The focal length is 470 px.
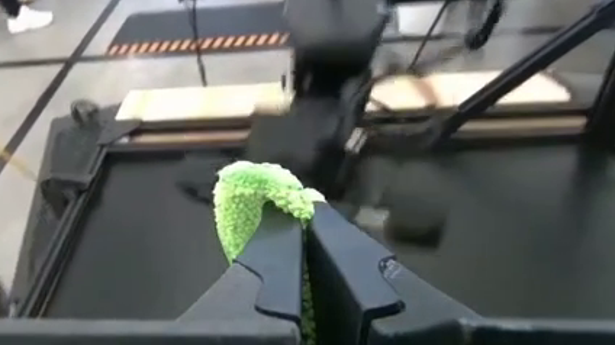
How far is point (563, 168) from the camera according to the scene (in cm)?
62.8

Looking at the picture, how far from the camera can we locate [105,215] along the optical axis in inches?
24.87

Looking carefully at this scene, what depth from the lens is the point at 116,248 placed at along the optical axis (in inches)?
23.46

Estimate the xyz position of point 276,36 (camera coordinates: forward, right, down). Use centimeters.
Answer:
(228.5, -15.8, -67.0)

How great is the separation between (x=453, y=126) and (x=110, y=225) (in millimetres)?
478

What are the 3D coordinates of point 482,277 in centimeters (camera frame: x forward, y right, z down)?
(53.2, 18.6, 11.2)

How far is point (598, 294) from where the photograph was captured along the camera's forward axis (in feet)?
1.688

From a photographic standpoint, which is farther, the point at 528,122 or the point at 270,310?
the point at 528,122

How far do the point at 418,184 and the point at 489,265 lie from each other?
0.442 feet

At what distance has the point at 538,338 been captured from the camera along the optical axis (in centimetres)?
3.7

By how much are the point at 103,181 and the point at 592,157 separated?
2.197 feet

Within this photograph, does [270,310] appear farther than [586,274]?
No

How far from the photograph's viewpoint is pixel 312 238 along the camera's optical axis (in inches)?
3.51

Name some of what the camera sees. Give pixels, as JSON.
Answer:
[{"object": "towel", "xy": [254, 197]}]

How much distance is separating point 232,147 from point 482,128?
34.5 cm

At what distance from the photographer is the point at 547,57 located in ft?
1.919

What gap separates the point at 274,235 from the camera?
0.086m
